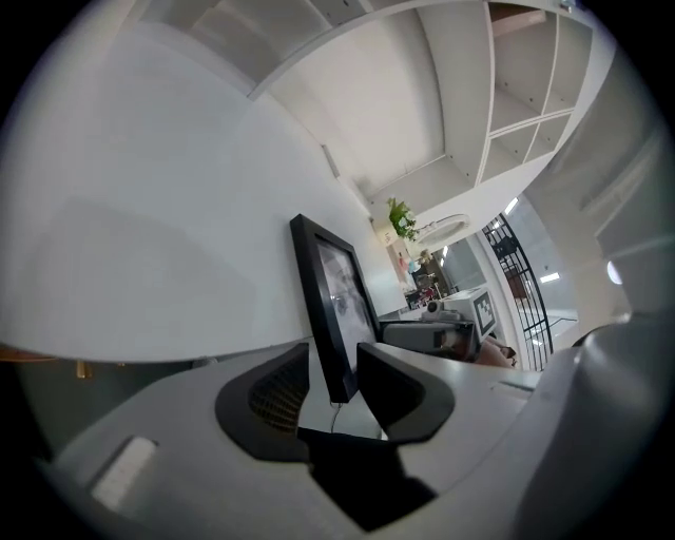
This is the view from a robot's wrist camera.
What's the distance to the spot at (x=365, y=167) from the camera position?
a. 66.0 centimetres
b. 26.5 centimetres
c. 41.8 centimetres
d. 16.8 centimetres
a
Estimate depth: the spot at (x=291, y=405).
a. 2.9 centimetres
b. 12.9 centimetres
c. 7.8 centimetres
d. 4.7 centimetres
c
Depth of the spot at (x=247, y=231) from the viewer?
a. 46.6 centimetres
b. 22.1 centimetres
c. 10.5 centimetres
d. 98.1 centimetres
c
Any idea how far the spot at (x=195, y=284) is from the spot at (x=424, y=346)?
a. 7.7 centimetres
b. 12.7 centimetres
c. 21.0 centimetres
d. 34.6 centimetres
c
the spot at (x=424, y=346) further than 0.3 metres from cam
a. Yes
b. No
b
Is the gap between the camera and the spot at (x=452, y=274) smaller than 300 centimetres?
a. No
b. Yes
a
